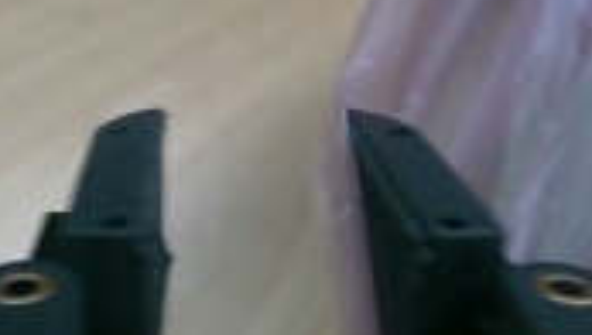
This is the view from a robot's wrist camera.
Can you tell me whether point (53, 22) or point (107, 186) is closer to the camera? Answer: point (107, 186)
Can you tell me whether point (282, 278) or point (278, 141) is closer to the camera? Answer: point (282, 278)
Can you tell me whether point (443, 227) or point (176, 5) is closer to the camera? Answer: point (443, 227)
